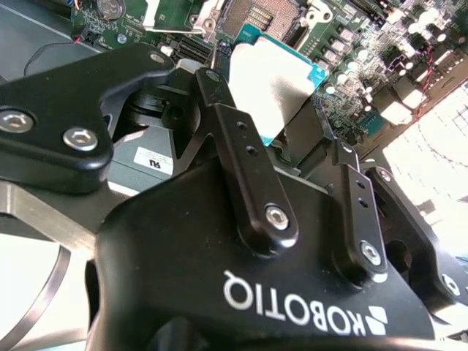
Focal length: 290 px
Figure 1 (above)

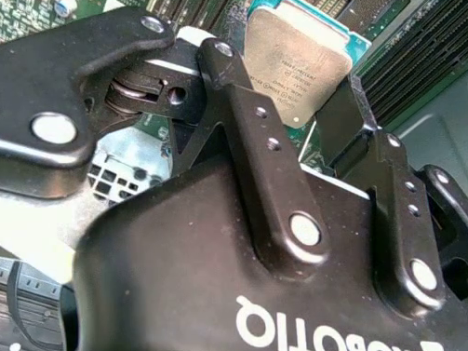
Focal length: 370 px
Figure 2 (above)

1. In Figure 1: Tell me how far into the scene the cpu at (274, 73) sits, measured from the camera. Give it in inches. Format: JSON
{"result_in": 4.9}
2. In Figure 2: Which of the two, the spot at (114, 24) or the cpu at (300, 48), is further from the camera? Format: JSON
{"result": "cpu at (300, 48)"}
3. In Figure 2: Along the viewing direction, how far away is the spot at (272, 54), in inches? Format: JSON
{"result_in": 4.9}
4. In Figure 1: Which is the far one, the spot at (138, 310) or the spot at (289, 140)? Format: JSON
{"result": "spot at (289, 140)"}
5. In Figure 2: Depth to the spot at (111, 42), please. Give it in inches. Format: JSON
{"result_in": 3.3}
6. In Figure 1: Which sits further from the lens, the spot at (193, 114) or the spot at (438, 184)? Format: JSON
{"result": "spot at (438, 184)"}
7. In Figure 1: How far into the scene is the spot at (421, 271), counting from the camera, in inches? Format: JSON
{"result_in": 3.4}
